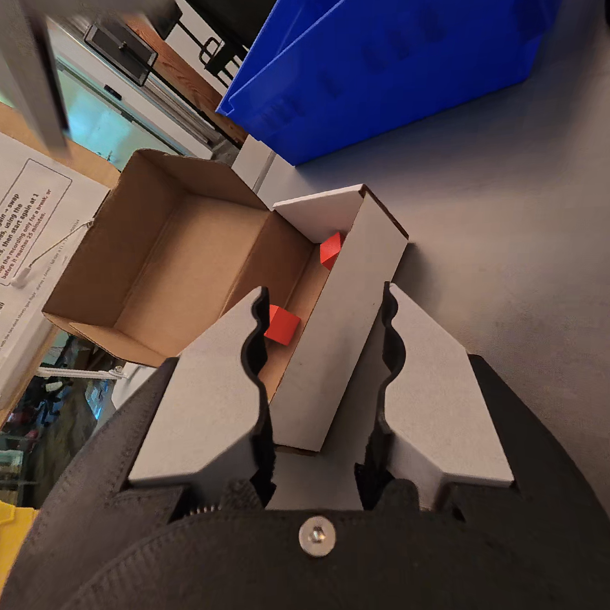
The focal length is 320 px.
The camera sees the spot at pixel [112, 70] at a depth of 345.2 centimetres.
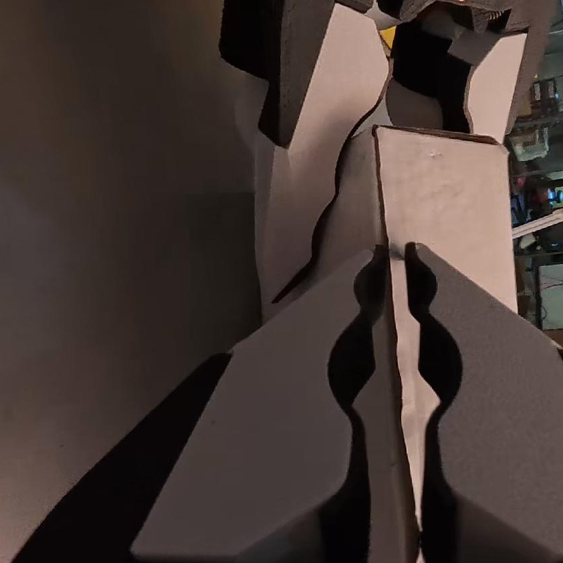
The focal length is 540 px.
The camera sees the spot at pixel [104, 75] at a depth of 19.0 centimetres.
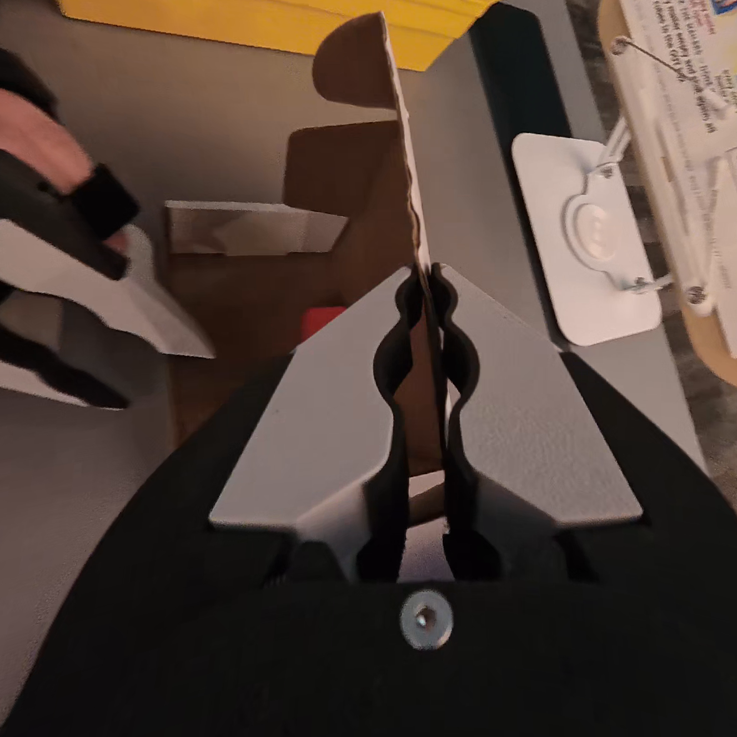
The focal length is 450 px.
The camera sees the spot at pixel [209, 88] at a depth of 30.6 centimetres.
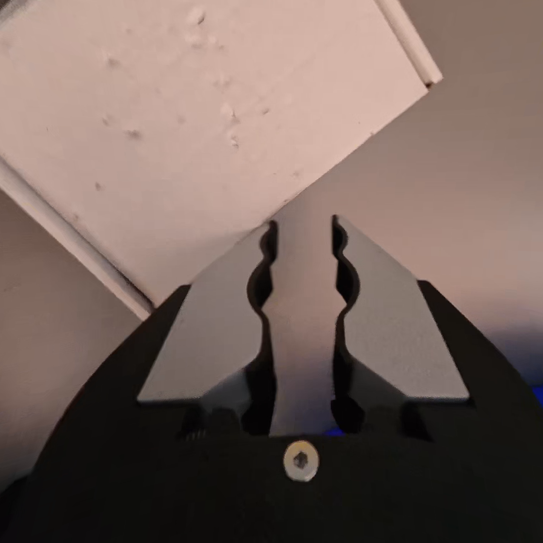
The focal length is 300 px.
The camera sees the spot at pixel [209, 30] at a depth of 10.4 centimetres.
